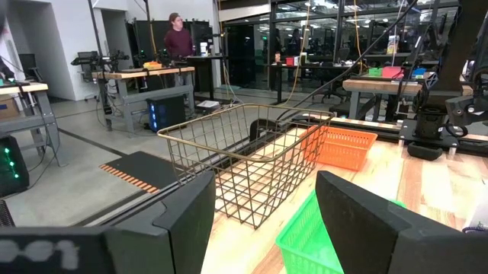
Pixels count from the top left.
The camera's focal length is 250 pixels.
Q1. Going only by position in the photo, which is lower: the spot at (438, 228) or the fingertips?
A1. The spot at (438, 228) is lower in the photo.

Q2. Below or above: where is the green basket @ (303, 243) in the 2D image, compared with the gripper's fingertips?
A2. The green basket @ (303, 243) appears below the gripper's fingertips in the 2D image.

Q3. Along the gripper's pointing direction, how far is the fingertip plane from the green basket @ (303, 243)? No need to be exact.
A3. About 15 centimetres, forward only.

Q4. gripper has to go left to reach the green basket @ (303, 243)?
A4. No

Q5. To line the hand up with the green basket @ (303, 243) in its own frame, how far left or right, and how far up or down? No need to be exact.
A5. Go 6 centimetres to the right and 18 centimetres down.

